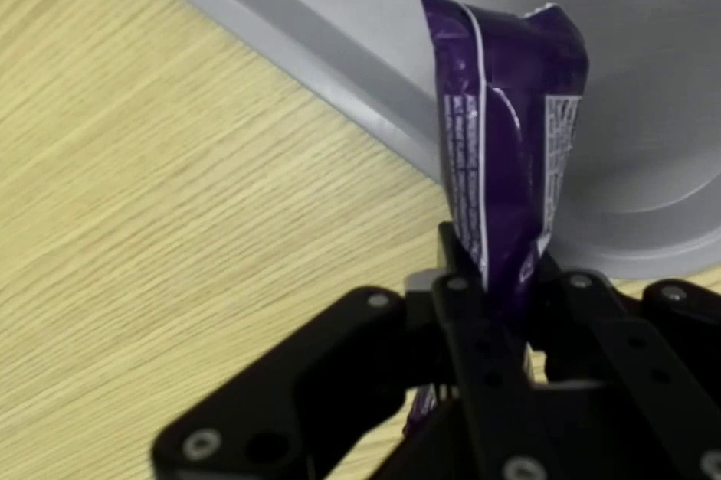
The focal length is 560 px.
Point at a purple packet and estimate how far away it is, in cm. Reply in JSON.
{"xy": [511, 59], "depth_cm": 11.9}
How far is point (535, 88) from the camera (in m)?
0.122
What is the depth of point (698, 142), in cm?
19.0
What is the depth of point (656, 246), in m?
0.194
